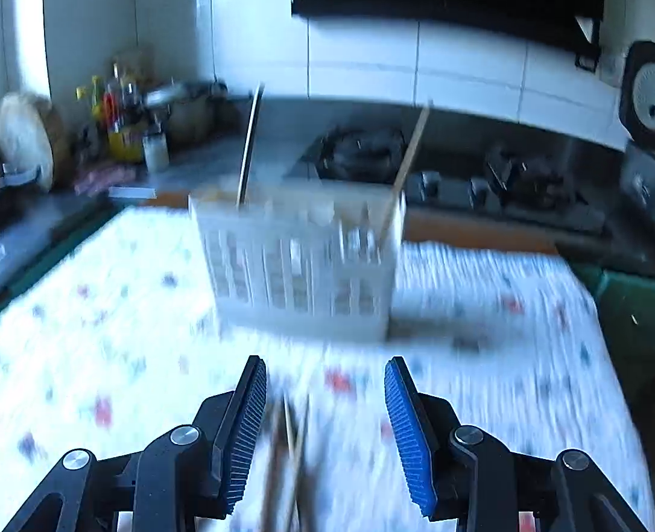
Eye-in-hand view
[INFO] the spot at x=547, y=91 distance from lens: 90 centimetres
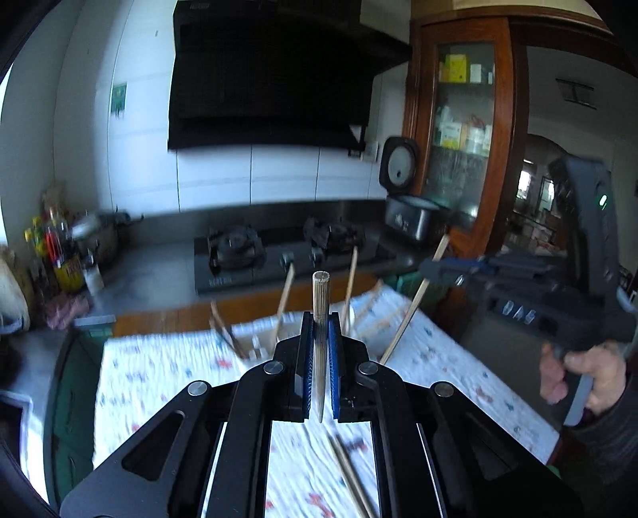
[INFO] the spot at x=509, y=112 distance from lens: 68 centimetres
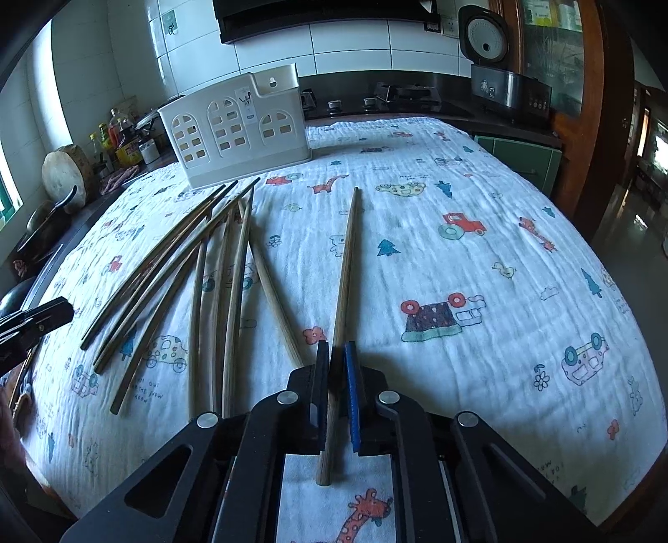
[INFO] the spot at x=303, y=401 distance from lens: 8 centimetres
